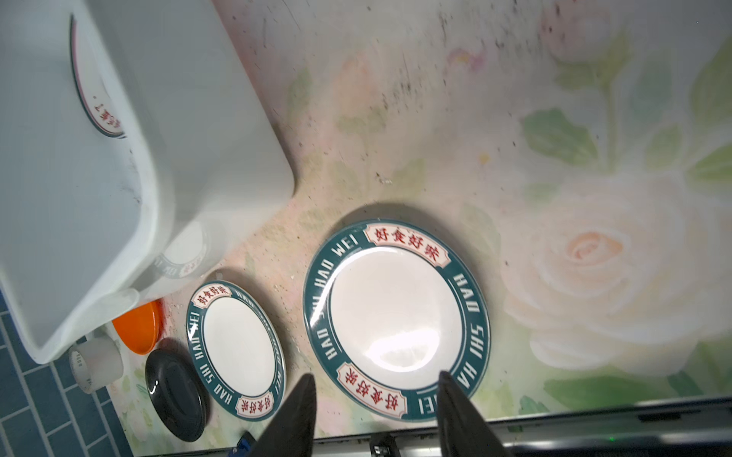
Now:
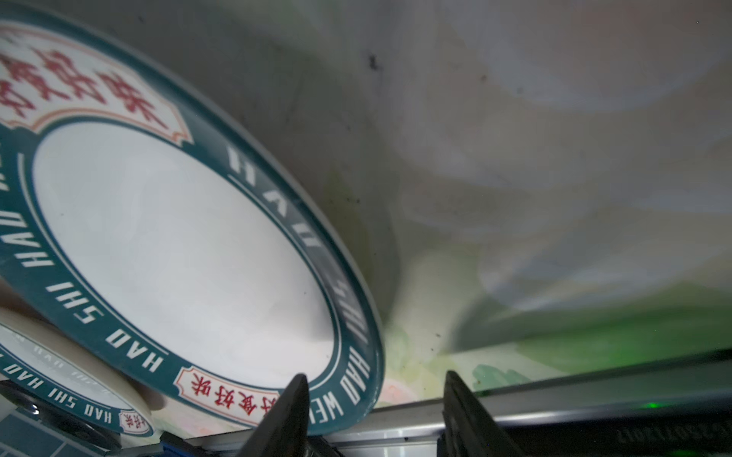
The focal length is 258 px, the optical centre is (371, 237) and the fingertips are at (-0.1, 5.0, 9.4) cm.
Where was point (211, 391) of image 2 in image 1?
[355, 382]
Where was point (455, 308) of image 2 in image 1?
[517, 357]
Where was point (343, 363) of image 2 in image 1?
[458, 371]
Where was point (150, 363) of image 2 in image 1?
[329, 353]
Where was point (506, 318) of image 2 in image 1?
[540, 366]
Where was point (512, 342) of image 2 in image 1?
[542, 382]
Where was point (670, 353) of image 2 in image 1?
[614, 403]
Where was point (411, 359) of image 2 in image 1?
[487, 386]
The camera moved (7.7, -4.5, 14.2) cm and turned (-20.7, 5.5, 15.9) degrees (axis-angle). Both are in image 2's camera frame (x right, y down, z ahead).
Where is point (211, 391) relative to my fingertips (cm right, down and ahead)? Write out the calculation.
Same point in image 1: (355, 382)
Lens distortion: small
Corrected for the turn = (355, 382) rotated by (20.7, -5.5, -15.9) degrees = (357, 280)
Shift in x = 357 - 211 = 146 px
Pixels from centre = 357 - 371 = -14 px
Depth = (focal length × move right - pixels from centre × move ahead) / shift = (258 × 7.7 - (-14) × 14.2) / 146 = (1986.6 - (-198.8)) / 146 = 2185.4 / 146 = 15.0 cm
Right of the camera ≈ -9.4 cm
Down from the camera ≈ 8.4 cm
From the fingertips = (right, down, depth) - fingertips = (-9.4, 8.4, 15.0) - (-0.1, 5.0, 9.4) = (-9.3, 3.4, 5.6) cm
Between the fingers? no
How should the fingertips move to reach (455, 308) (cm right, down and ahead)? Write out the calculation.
Same point in image 1: (517, 357)
Lens distortion: small, but non-square pixels can throw off triangulation
Depth ≈ 8.9 cm
Right of the camera ≈ 2.9 cm
Down from the camera ≈ 2.3 cm
From the fingertips = (right, down, depth) - fingertips = (2.9, 2.3, 8.9) - (-0.1, 5.0, 9.4) = (3.0, -2.7, -0.5) cm
Between the fingers? no
